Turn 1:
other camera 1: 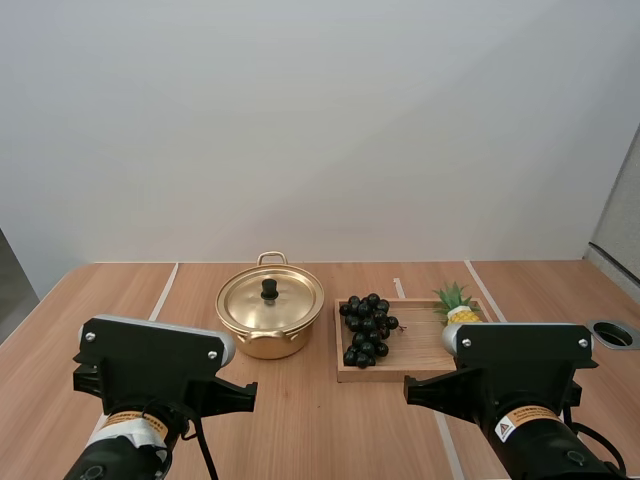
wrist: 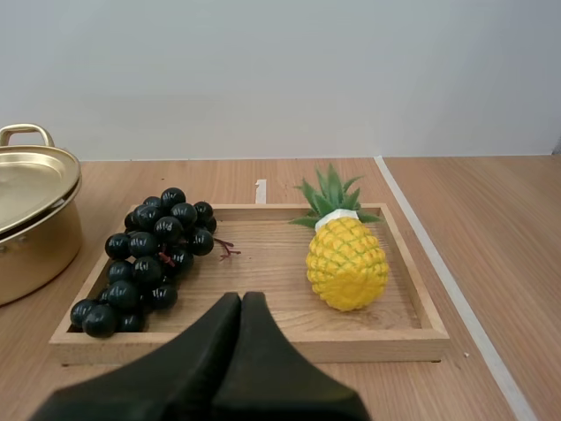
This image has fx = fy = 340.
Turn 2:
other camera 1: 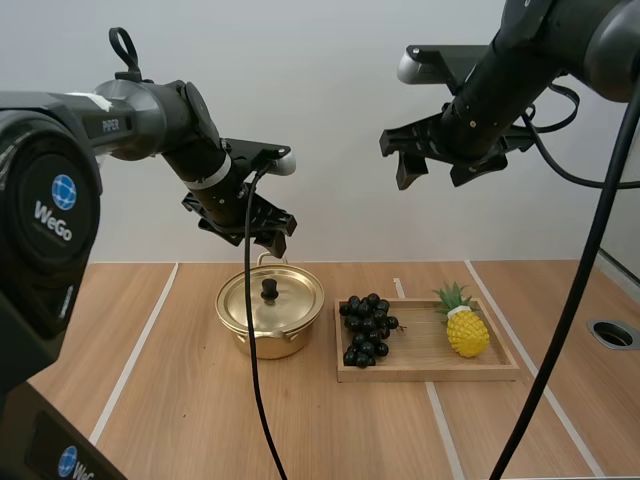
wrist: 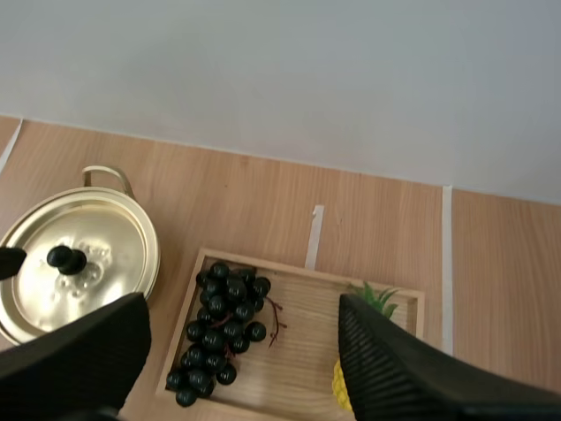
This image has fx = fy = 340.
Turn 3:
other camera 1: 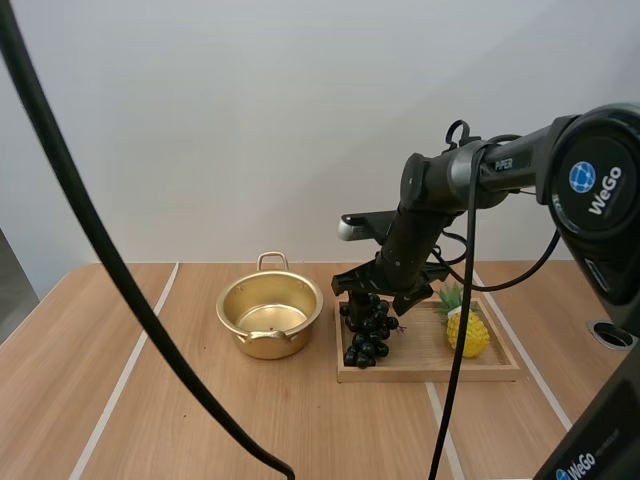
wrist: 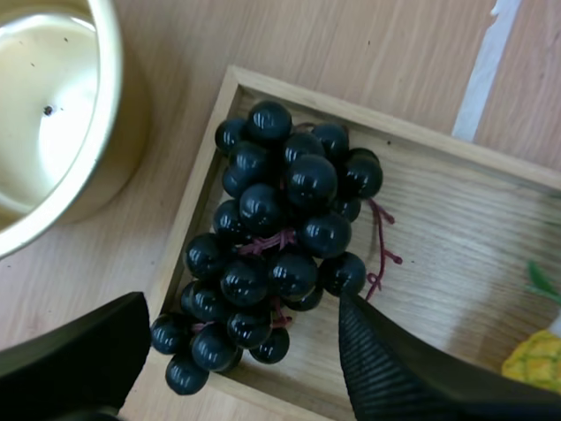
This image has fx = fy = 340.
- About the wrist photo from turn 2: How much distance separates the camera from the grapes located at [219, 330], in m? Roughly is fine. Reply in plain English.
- It's roughly 0.34 m from the lens.
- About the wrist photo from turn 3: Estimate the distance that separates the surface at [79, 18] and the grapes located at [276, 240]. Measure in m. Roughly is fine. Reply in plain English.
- About 0.18 m, straight-line.
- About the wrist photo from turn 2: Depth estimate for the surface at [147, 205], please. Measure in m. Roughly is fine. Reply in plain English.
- Depth: 0.45 m.
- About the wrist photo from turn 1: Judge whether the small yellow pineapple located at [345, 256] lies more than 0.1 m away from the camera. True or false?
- True.
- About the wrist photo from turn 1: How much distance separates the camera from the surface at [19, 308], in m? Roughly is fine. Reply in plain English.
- Depth: 0.27 m.
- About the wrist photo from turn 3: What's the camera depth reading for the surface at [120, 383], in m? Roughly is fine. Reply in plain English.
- Close to 0.10 m.
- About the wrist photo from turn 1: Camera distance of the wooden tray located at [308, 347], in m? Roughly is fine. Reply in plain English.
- Somewhere near 0.22 m.
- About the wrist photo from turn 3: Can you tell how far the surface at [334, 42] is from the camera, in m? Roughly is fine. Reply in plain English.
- 0.20 m.
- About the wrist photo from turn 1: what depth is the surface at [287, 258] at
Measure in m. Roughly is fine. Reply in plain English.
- Roughly 0.31 m.
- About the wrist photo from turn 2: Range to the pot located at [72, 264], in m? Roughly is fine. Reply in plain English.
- The depth is 0.33 m.
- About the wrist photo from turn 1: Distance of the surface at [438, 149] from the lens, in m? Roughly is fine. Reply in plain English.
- 0.49 m or so.
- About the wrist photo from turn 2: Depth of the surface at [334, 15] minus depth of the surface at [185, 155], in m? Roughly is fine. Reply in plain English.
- I'd say -0.22 m.
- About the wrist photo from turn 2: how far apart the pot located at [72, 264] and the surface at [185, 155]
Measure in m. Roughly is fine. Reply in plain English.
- It comes to 0.21 m.
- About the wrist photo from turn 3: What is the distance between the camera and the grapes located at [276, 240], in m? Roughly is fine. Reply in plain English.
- Close to 0.15 m.
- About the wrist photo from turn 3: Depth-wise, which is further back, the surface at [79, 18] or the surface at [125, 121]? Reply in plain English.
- The surface at [79, 18] is farther.
